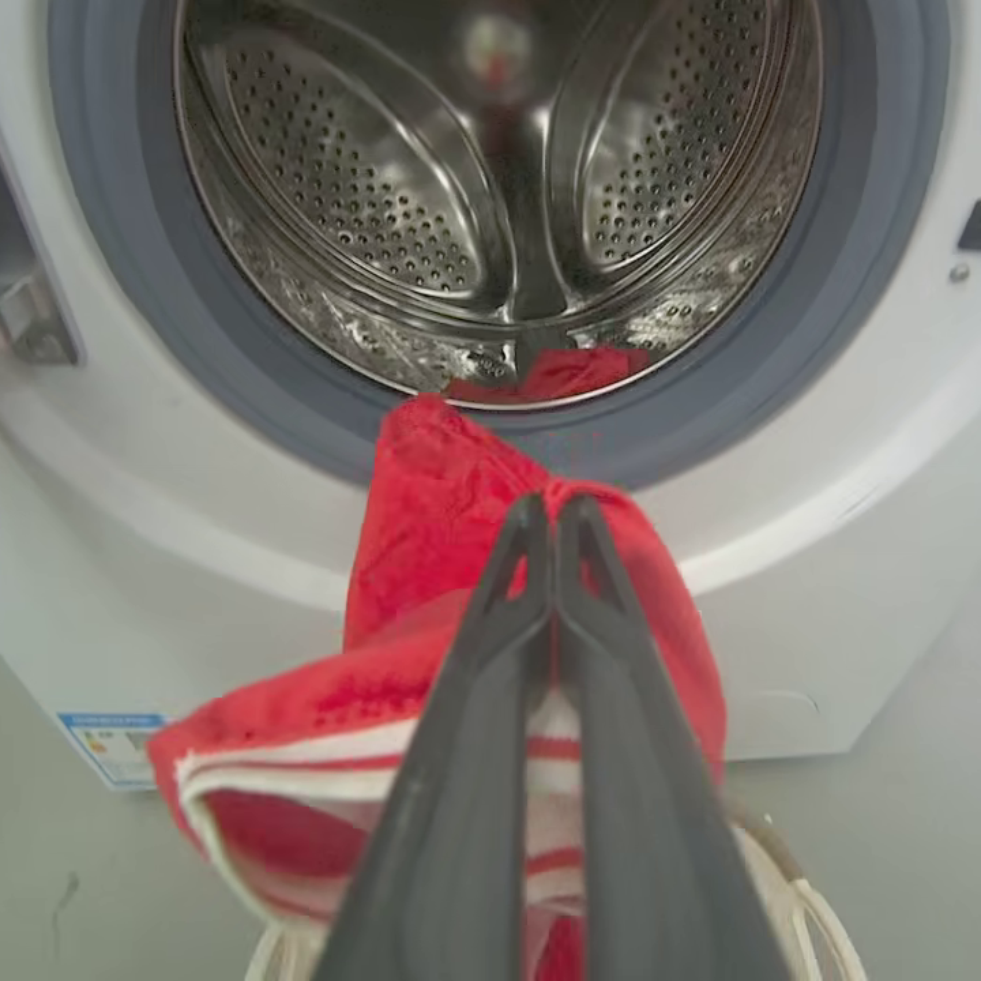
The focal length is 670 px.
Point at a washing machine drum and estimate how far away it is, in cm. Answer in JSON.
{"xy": [544, 209], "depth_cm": 64.1}
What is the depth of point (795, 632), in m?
0.446
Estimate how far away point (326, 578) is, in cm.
39.3
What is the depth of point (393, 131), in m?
0.592
